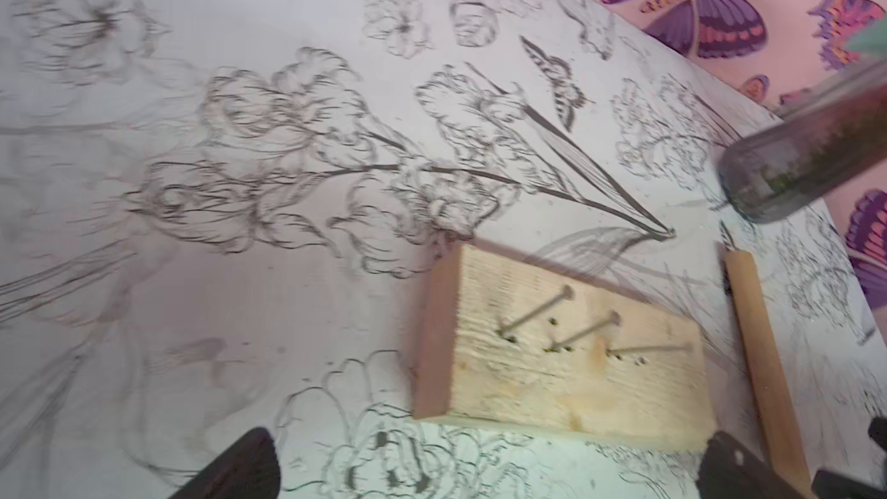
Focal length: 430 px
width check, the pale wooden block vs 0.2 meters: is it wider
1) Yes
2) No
2
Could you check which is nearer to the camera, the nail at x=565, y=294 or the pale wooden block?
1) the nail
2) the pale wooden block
2
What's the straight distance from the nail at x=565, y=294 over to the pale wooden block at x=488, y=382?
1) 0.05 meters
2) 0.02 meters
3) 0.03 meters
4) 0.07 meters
4
